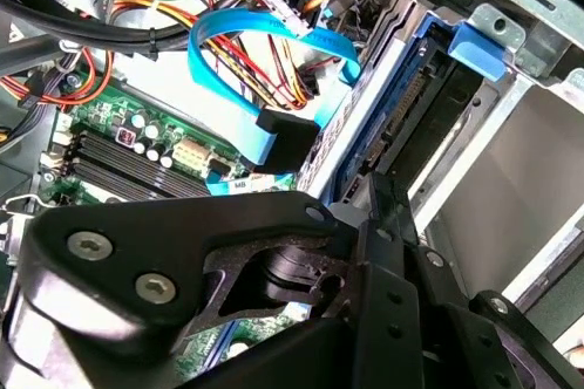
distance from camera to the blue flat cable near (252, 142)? Around 10.1 centimeters.
